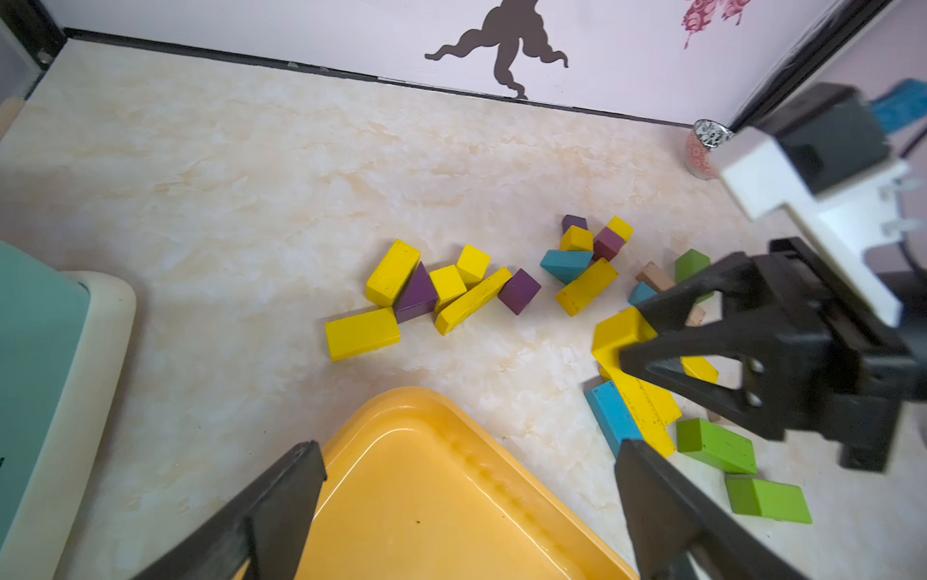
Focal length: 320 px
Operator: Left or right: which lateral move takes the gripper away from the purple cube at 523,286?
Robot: Left.
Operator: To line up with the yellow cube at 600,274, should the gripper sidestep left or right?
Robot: Right.
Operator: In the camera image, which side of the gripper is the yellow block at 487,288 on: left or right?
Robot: Right.
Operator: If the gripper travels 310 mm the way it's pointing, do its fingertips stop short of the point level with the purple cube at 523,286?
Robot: Nope.
